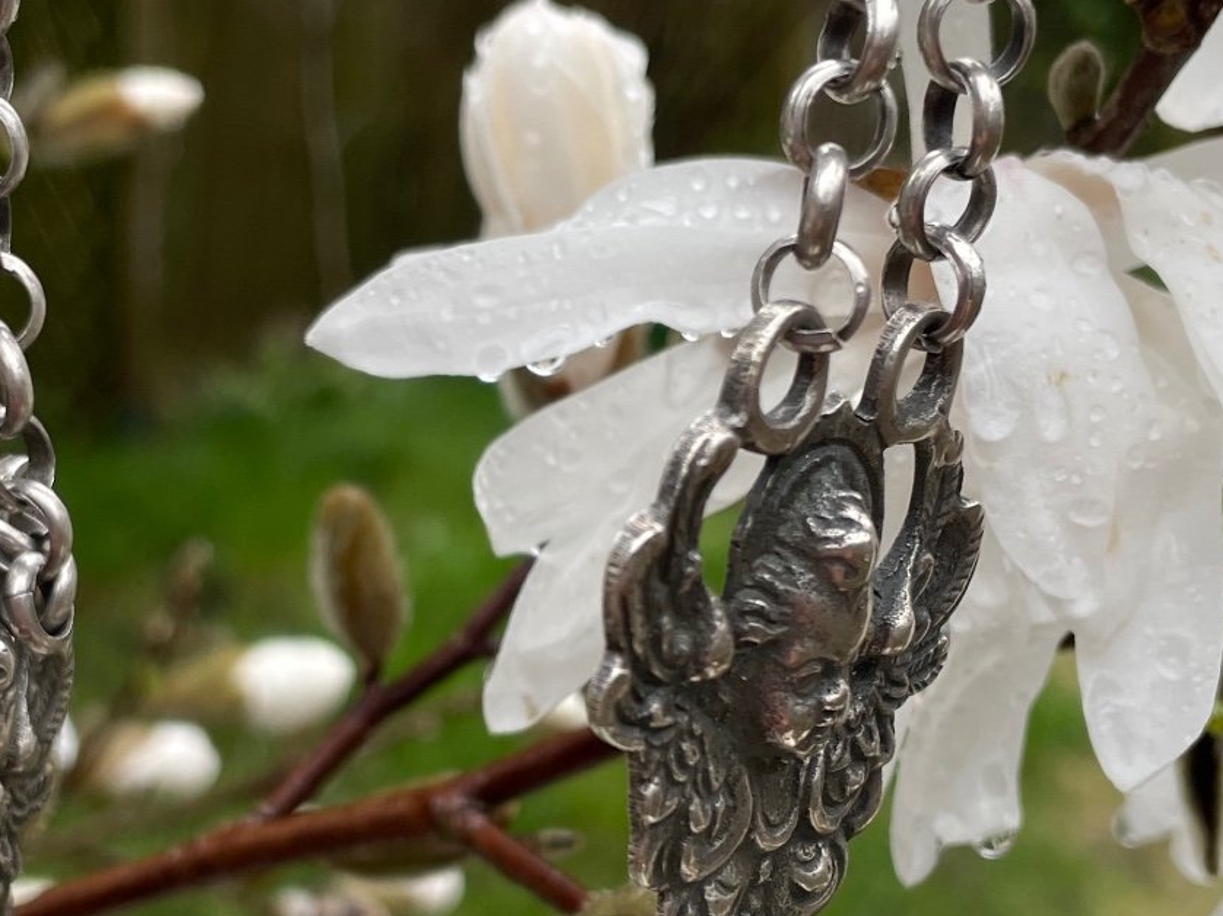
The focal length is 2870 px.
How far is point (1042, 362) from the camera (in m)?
0.176
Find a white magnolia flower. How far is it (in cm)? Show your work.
Position in the image: (550, 113)
Opposite edges: (511, 234), (585, 10)
Span in pixels = √((585 - 511)² + (234 - 10)²) = 236 px
Physical span ≈ 1.9 cm
Depth = focal length × physical span / span in pixels = 2870 × 1.9 / 236 = 23.1 cm
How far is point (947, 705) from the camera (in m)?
0.206
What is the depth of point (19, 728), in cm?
19.2
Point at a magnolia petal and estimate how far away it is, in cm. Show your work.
Position in the image: (581, 273)
Opposite edges: (318, 347), (870, 194)
Span in pixels = √((870 - 318)² + (347 - 194)²) = 573 px
Physical span ≈ 3.6 cm
Depth = focal length × physical span / span in pixels = 2870 × 3.6 / 573 = 18.0 cm
